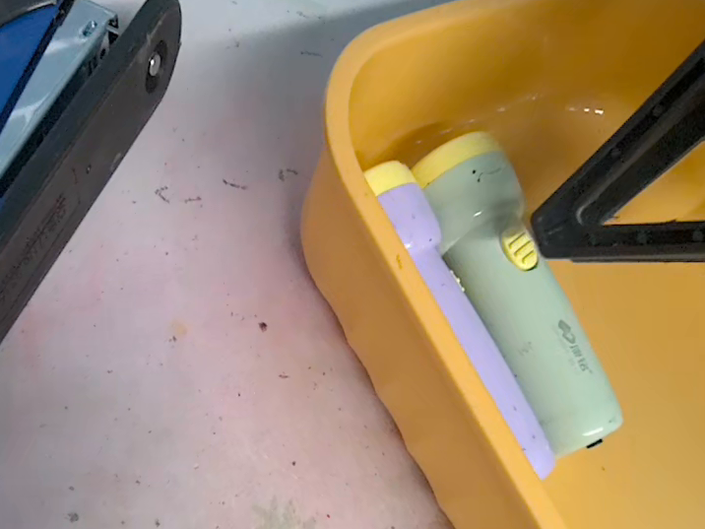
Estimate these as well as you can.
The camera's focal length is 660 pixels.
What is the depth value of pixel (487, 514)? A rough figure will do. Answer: Around 21 centimeters
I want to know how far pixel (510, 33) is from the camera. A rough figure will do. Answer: Around 29 centimeters
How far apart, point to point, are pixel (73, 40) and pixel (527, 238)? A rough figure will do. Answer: Around 18 centimeters
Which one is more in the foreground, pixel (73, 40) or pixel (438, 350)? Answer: Pixel (438, 350)
